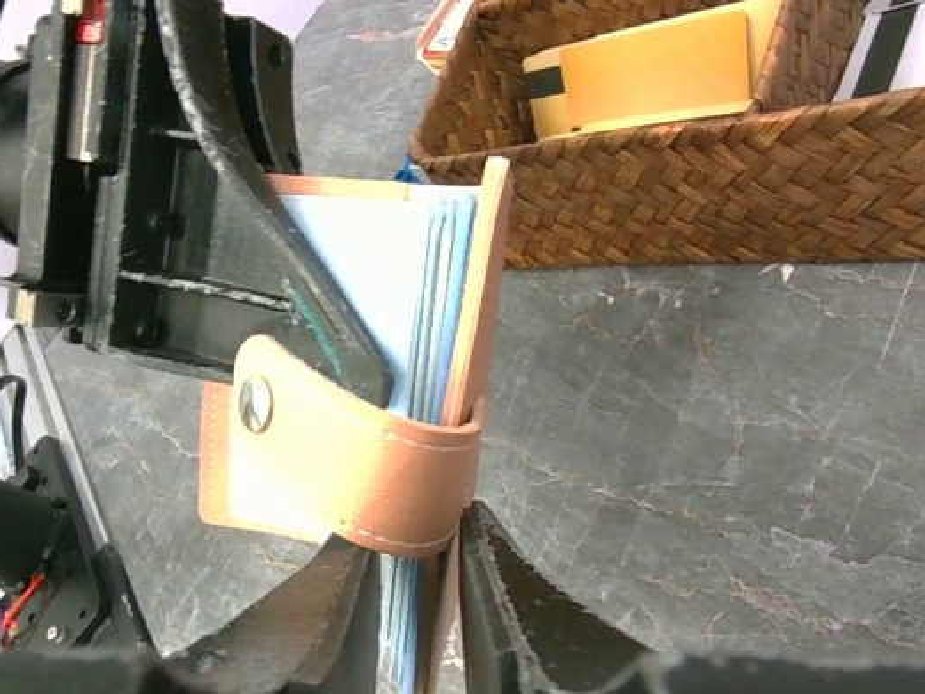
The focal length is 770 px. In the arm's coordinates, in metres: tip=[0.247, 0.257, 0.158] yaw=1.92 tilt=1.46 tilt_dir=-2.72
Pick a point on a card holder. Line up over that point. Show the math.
Card holder: at (361, 474)
Going straight down, the gripper lands at: (419, 514)
Gap right in the image ≈ 0.015 m, ignoring height (the point only appears left of the landing spot because of the viewpoint)
Gap up in the image ≈ -0.012 m, ignoring height (the point only appears above the landing spot because of the viewpoint)
Image right, in the arm's axes = (cos(yaw), sin(yaw)) = (cos(1.92), sin(1.92)) = (-0.342, 0.940)
Image up, in the arm's axes = (-sin(yaw), cos(yaw)) = (-0.940, -0.342)
Move = gap right * image right + gap up * image up = 0.015 * (-0.342, 0.940) + (-0.012) * (-0.940, -0.342) = (0.006, 0.018) m
New position = tip + move = (0.247, 0.257) + (0.006, 0.018) = (0.253, 0.275) m
Distance to move = sqrt(0.006^2 + 0.018^2) = 0.019 m
Already lined up (within 0.02 m)? 0.019 < 0.02, so yes
